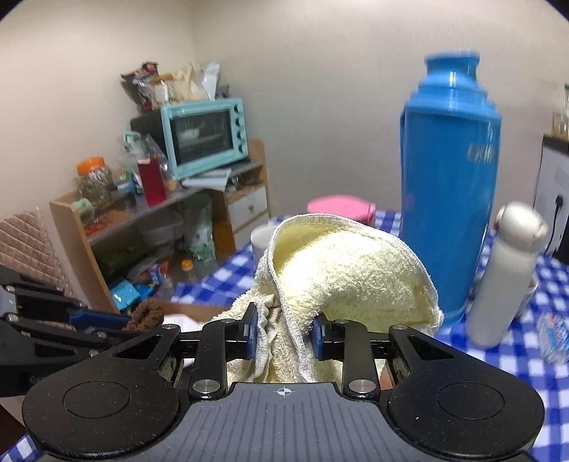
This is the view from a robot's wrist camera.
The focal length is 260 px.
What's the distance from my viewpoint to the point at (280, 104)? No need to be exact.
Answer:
41 in.
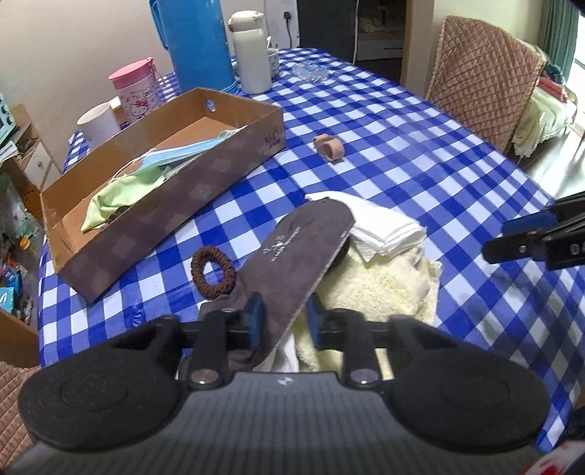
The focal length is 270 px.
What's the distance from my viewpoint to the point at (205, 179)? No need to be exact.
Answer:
12 in.
